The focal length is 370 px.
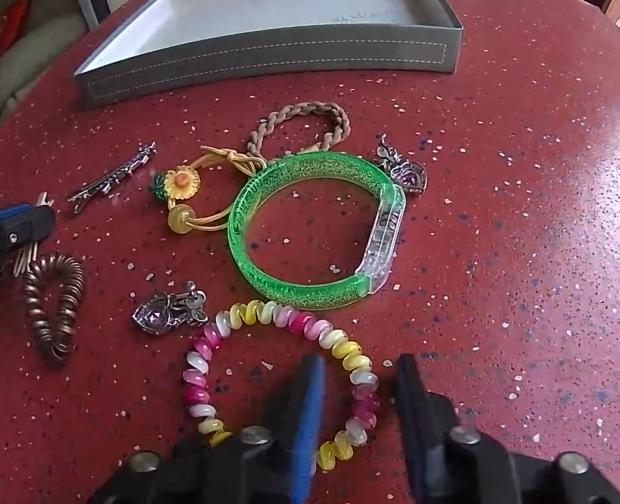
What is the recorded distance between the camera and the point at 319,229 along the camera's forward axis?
16.2 centimetres

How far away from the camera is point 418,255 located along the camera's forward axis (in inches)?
5.90

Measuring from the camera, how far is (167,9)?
0.343 metres

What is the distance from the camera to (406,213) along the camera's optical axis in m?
0.162

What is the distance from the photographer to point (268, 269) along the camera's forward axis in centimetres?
15.4

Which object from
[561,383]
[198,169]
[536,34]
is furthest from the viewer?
[536,34]

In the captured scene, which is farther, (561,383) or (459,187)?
(459,187)

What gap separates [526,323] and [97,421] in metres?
0.184

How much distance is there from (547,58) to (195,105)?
0.291m

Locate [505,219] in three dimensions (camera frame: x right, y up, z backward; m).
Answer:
(0.091, 0.016, -0.155)

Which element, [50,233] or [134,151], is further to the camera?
[134,151]

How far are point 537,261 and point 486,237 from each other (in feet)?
0.088

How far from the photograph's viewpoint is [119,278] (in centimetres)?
16.1

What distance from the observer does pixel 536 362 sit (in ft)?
0.390

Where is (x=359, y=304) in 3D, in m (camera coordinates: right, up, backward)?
(0.019, -0.021, -0.141)

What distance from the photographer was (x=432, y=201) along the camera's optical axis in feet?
0.538

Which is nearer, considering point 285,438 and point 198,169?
point 285,438

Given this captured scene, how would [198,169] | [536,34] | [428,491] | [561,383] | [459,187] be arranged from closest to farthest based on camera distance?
[428,491], [561,383], [459,187], [198,169], [536,34]

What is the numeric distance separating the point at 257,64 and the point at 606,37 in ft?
1.374

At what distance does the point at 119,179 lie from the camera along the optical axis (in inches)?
7.64

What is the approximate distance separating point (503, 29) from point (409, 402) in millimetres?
350

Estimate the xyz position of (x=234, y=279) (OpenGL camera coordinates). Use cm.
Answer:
(-3.2, -1.1, -15.3)

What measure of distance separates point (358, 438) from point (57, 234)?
0.649 ft
